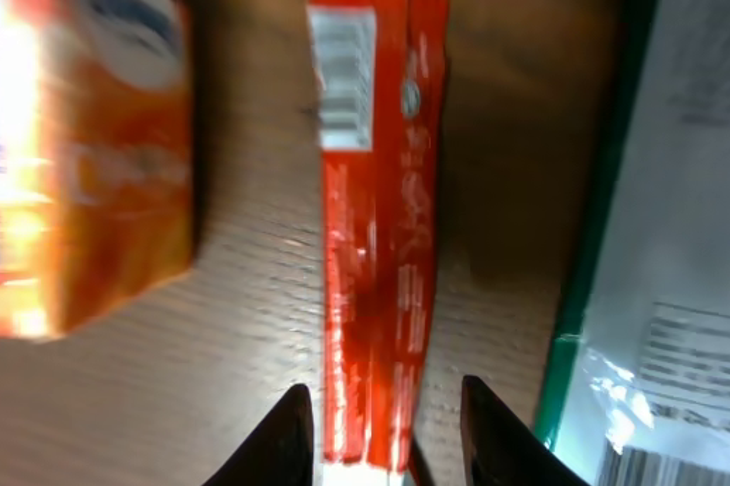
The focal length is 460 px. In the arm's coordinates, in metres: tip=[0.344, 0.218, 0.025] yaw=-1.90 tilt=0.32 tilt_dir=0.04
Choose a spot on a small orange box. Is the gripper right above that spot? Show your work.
Small orange box: at (85, 170)
Going straight down, the gripper lands at: (387, 370)
Error right in the picture ~ -0.053 m
Error up in the picture ~ 0.051 m
Picture right, in the arm's axes = (cos(yaw), sin(yaw)) = (cos(-1.90), sin(-1.90)) = (-0.323, -0.946)
Picture up, in the arm's axes = (-sin(yaw), cos(yaw)) = (0.946, -0.323)
Move = error right * picture right + error up * picture up = -0.053 * (-0.323, -0.946) + 0.051 * (0.946, -0.323) = (0.065, 0.034) m
New position = tip + move = (0.344, 0.218) + (0.065, 0.034) = (0.409, 0.252) m
Length of the move = sqrt(0.065**2 + 0.034**2) = 0.073 m
Lined up (within 0.02 m)? 0.073 >= 0.02, so no
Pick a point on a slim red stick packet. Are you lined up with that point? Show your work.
Slim red stick packet: at (377, 255)
Going straight down, the gripper lands at: (387, 370)
Error right in the picture ~ -0.002 m
Error up in the picture ~ 0.032 m
Picture right, in the arm's axes = (cos(yaw), sin(yaw)) = (cos(-1.90), sin(-1.90)) = (-0.323, -0.946)
Picture up, in the arm's axes = (-sin(yaw), cos(yaw)) = (0.946, -0.323)
Move = error right * picture right + error up * picture up = -0.002 * (-0.323, -0.946) + 0.032 * (0.946, -0.323) = (0.031, -0.008) m
New position = tip + move = (0.344, 0.218) + (0.031, -0.008) = (0.375, 0.210) m
Length of the move = sqrt(0.031**2 + (-0.008)**2) = 0.032 m
Lined up (within 0.02 m)? 0.032 >= 0.02, so no
